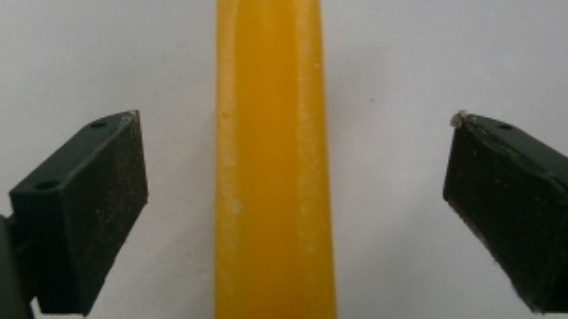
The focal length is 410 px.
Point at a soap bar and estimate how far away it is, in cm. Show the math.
Pixel: (275, 263)
Opposite edges: (217, 176), (327, 176)
Apparent size = 327 - 217 = 110 px
Physical size ≈ 2.8 cm
Depth = focal length · physical size / apparent size = 410 · 2.8 / 110 = 10.4 cm
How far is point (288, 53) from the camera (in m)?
0.107
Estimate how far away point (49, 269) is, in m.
0.072
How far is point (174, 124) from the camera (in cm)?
17.2
